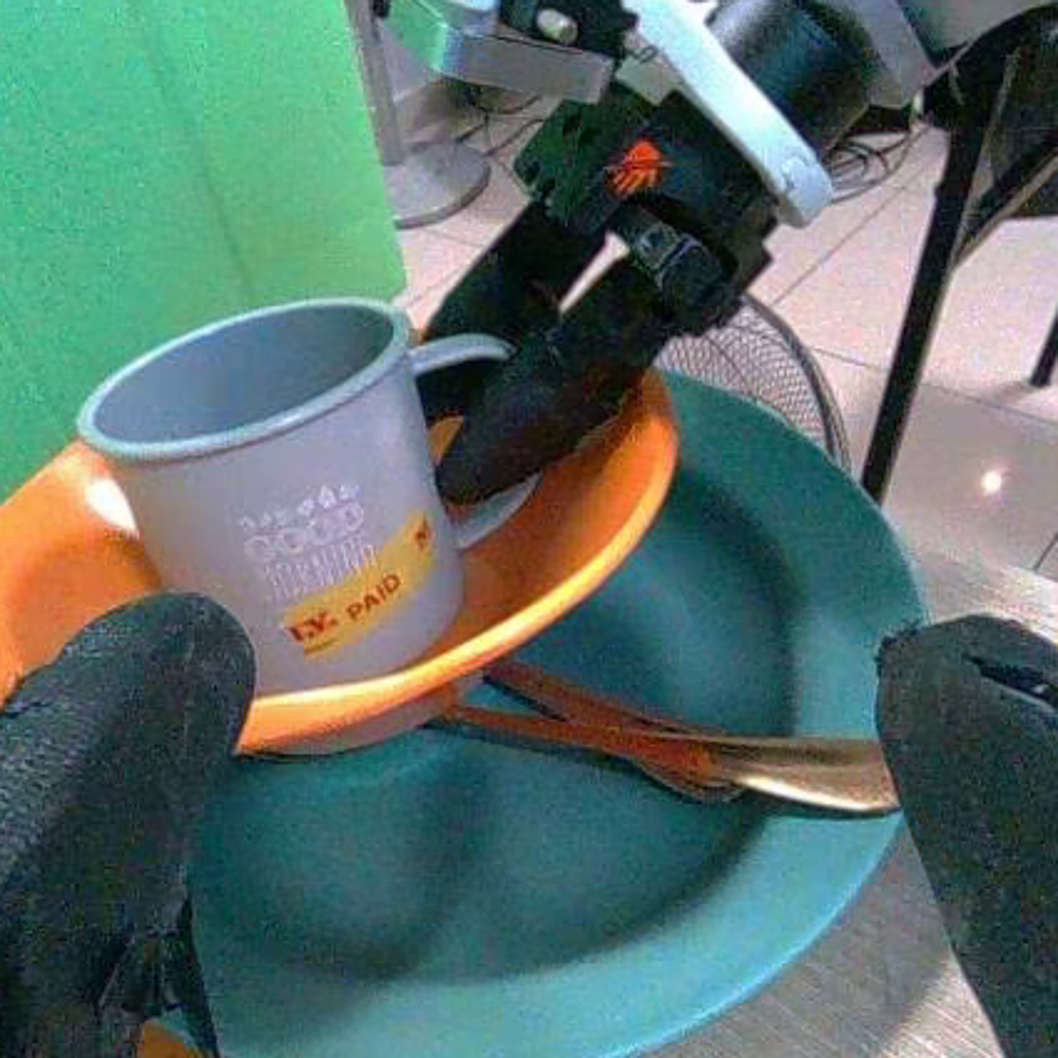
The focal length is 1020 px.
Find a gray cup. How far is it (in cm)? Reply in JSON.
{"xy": [267, 441], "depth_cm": 19.8}
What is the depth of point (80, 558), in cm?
27.5
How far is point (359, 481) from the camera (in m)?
0.212
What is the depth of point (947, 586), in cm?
27.4
